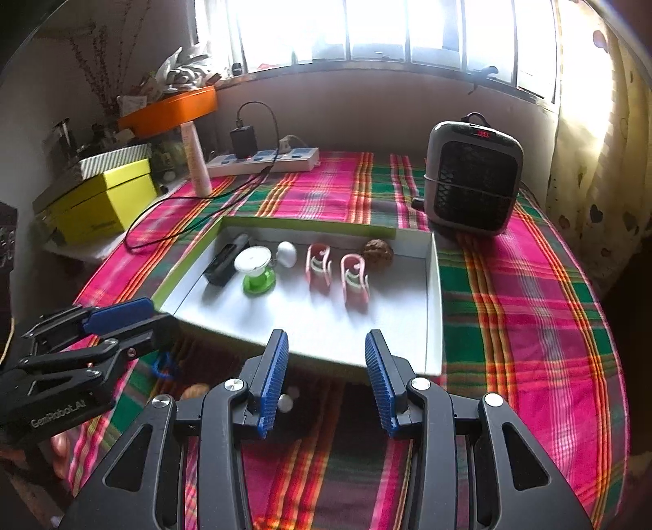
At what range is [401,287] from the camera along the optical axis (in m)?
0.227

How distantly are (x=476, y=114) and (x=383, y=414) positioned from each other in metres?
0.338

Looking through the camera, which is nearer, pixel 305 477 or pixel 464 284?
pixel 305 477

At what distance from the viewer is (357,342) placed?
19.3 centimetres

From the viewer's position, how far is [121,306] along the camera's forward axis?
134 millimetres

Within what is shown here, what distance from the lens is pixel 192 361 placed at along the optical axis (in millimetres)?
187

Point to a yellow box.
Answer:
(102, 199)

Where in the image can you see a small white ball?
[285,403]

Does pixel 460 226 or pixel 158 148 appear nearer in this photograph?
pixel 460 226

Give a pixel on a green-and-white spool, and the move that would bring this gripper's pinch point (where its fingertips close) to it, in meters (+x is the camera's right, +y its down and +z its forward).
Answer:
(256, 269), offset (-0.060, -0.040, 0.086)

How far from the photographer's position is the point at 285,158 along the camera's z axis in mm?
443

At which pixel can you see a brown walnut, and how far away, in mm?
(378,252), 228 mm

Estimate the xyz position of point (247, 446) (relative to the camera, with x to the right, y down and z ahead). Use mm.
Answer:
(-53, 120, 138)

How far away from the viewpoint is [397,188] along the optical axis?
375 mm

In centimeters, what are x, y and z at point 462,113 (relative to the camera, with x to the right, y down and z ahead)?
(32.7, -37.7, 43.6)

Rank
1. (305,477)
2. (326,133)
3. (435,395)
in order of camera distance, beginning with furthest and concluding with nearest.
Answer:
1. (326,133)
2. (305,477)
3. (435,395)

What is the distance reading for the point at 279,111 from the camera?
21.30 inches

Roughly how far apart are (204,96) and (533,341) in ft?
2.531

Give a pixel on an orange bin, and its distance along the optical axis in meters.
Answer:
[171, 106], 0.394 meters

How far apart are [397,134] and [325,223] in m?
0.425

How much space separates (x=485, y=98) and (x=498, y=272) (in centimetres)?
48.0

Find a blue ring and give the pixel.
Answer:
(165, 367)

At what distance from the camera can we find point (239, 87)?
50.8 centimetres
